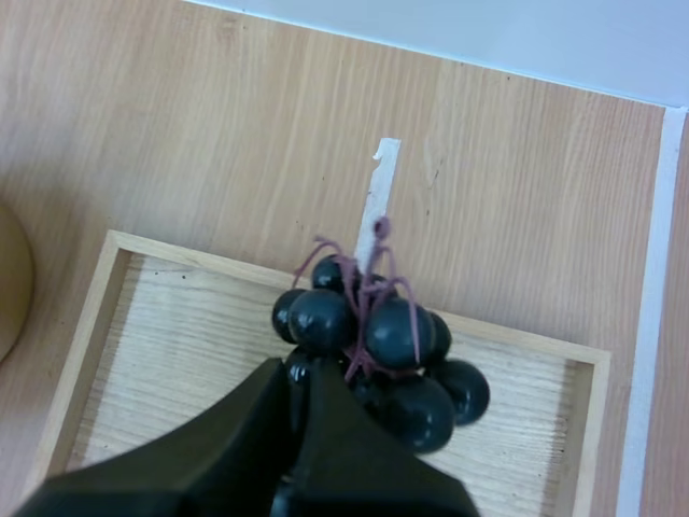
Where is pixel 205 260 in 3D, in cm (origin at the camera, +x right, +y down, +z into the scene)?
(-7.1, -0.1, 20.9)

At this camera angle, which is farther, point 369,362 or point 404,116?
point 404,116

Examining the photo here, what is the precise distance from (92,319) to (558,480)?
249 millimetres

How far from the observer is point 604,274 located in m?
0.234

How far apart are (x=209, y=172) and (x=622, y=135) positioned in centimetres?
24.4

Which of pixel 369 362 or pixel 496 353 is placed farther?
pixel 496 353

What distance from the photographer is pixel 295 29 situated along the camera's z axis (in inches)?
9.89

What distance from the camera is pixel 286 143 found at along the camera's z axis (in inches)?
9.53

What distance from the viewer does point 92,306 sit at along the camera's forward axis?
8.08 inches

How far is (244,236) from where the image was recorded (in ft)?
0.770

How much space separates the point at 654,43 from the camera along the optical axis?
0.676ft

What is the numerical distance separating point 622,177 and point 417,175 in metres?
0.121

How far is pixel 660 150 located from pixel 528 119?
0.080 metres

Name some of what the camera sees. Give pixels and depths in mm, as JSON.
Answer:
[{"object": "light wooden table", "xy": [193, 120], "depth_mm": 243}]

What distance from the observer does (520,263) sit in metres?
0.235

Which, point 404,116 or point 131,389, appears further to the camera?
point 404,116

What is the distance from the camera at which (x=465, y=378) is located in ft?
0.447

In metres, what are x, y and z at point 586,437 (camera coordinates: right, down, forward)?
(0.116, 0.085, 0.201)
